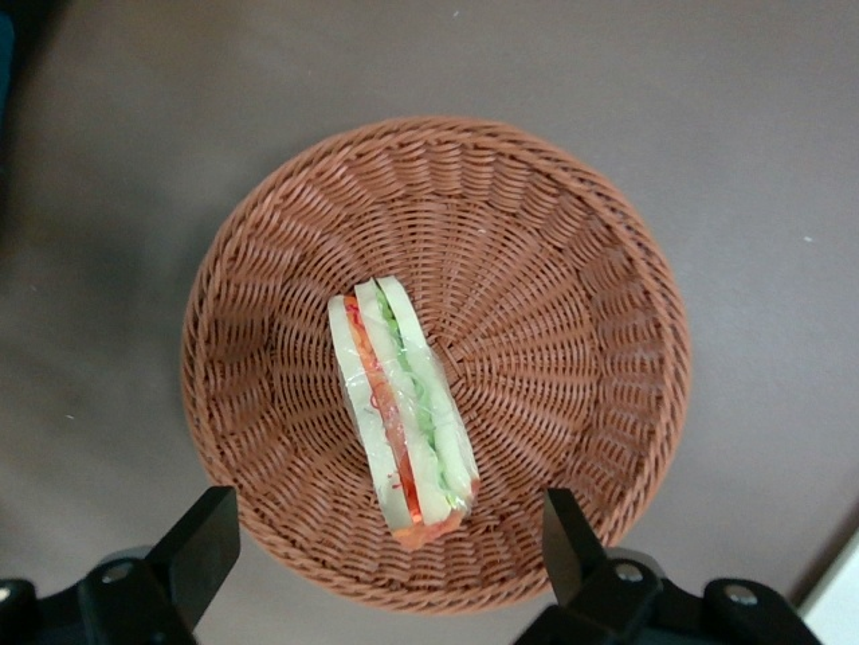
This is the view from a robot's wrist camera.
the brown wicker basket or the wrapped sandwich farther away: the brown wicker basket
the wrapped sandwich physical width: 2.0 inches
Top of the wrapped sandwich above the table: 5.0 inches
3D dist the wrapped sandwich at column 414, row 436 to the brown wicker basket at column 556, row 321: 5.0 inches
